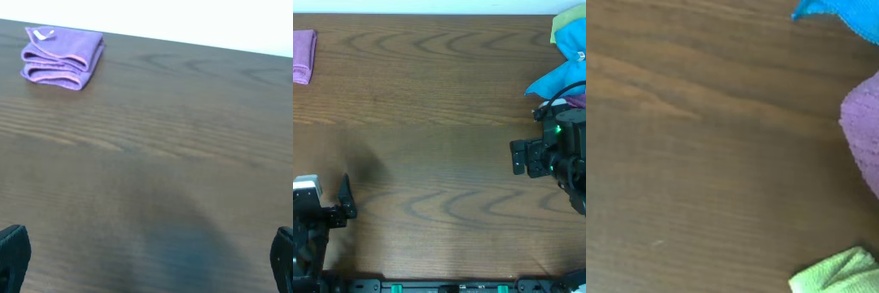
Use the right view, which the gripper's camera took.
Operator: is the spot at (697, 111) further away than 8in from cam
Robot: yes
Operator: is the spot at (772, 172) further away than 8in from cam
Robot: yes
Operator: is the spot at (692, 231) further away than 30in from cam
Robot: no
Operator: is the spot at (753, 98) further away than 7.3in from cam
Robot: yes
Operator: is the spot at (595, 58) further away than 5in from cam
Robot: yes
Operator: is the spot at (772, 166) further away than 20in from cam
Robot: no
